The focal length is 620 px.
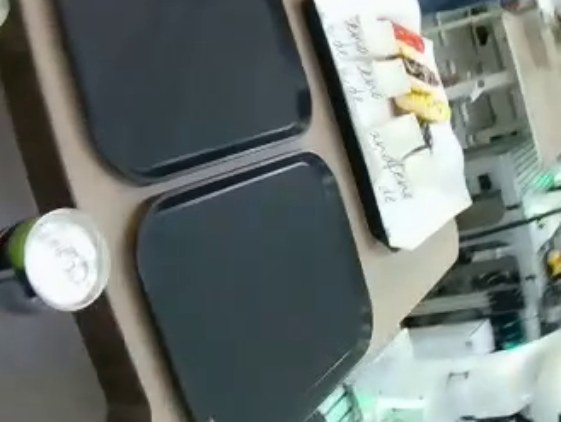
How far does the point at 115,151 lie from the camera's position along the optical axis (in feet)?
1.498

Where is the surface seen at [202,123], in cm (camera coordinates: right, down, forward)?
(-7.0, -7.7, 54.2)

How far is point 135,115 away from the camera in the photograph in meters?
0.479

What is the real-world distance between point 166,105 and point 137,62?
0.044 m

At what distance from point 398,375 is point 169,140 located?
26.72 inches

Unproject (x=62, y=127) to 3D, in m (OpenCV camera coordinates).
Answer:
(-0.157, -0.061, 0.424)

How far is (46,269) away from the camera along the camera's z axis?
11.03 inches

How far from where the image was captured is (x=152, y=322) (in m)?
0.464

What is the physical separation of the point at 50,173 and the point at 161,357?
162 millimetres

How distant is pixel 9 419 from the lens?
0.375 metres

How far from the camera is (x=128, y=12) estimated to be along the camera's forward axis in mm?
487

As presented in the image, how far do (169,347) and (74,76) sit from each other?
0.216 meters

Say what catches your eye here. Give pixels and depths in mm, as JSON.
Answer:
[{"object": "cans", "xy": [28, 260], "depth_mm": 273}]

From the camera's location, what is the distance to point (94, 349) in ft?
1.427

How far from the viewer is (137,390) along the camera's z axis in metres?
0.442
